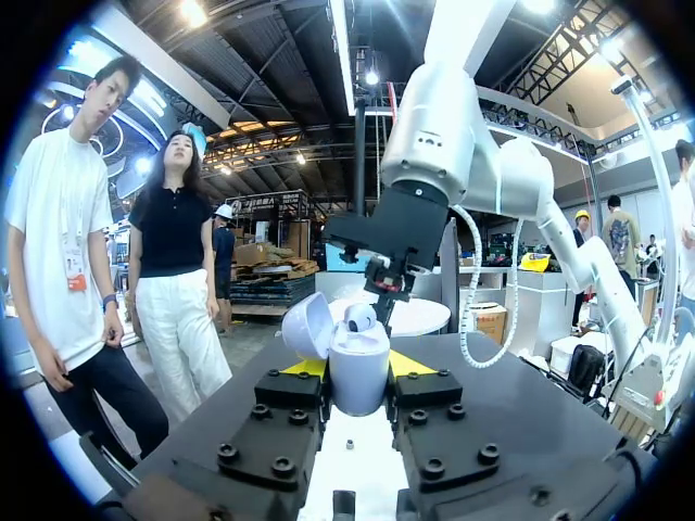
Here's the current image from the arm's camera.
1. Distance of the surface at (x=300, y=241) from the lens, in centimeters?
About 536.3 centimeters.
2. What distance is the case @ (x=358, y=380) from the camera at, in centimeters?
About 8.5 centimeters.
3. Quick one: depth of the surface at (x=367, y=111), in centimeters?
About 279.3 centimeters.
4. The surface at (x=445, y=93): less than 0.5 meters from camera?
Yes.
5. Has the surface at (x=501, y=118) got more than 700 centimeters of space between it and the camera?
No.
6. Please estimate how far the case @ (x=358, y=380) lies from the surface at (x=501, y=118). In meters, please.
About 4.456 meters.
